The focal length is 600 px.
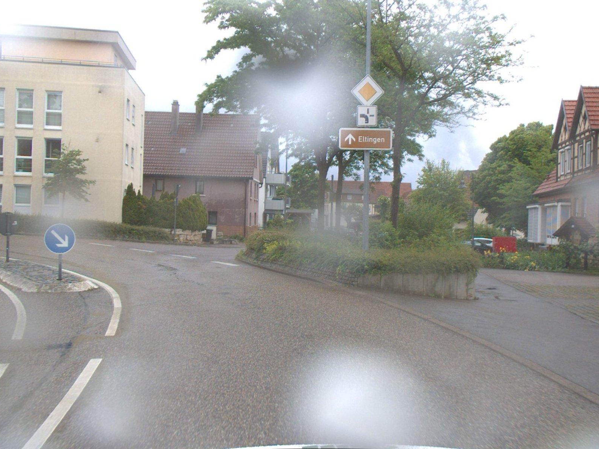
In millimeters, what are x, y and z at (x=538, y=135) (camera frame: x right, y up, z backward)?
(19257, 6844, -47975)

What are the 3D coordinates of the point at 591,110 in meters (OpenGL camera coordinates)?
(15.02, 5.62, -30.65)

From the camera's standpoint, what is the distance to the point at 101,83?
3750cm

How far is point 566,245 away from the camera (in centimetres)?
2823

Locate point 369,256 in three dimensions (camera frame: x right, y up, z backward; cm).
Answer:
(158, -69, -1352)

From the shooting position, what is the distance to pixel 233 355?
692cm

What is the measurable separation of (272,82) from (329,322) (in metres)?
11.7

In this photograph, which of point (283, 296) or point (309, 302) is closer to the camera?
point (309, 302)

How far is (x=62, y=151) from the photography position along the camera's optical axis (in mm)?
37289

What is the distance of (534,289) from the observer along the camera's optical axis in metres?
19.2

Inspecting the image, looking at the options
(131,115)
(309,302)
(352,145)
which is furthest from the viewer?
(131,115)

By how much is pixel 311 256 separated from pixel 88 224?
19.3 meters

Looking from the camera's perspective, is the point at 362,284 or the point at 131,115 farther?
the point at 131,115

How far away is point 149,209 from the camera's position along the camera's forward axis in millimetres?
38229

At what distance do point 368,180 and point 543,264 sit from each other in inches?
373

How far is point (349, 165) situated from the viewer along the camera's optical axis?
89.8 ft

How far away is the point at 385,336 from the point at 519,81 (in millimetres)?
12250

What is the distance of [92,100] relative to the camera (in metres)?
37.5

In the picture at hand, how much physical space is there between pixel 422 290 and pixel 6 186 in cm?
3126

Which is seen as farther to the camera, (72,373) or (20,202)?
(20,202)

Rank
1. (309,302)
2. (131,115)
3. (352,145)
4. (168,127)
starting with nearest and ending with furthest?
(309,302) < (352,145) < (131,115) < (168,127)

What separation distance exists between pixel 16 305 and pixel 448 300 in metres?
8.13

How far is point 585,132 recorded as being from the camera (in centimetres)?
3175
